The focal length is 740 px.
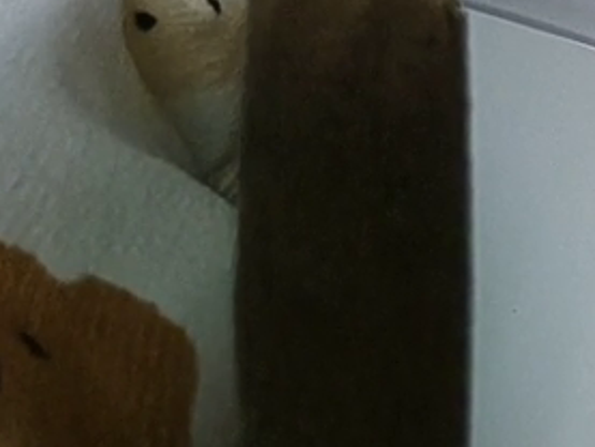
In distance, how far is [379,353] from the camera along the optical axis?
52 millimetres

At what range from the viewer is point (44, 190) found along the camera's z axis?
0.084m

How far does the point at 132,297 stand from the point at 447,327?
0.130ft

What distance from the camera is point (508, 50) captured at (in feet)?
1.607

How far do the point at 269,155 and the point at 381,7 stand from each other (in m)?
0.014

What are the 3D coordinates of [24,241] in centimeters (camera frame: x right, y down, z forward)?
(-3.1, 0.1, 8.0)

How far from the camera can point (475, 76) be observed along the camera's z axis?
0.474m

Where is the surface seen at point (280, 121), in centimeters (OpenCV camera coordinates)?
(-0.1, -0.8, 5.5)

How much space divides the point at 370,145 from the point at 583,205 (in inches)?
15.34

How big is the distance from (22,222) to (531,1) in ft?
1.622

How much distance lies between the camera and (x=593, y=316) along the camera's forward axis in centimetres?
36.5

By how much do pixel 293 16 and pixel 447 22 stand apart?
12mm

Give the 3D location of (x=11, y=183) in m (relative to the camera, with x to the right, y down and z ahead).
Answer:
(-0.034, -0.005, 0.084)

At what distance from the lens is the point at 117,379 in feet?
0.239

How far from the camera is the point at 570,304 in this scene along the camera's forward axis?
37.0cm

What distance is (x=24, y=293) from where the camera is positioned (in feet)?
0.248

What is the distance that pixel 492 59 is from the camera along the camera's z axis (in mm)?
485
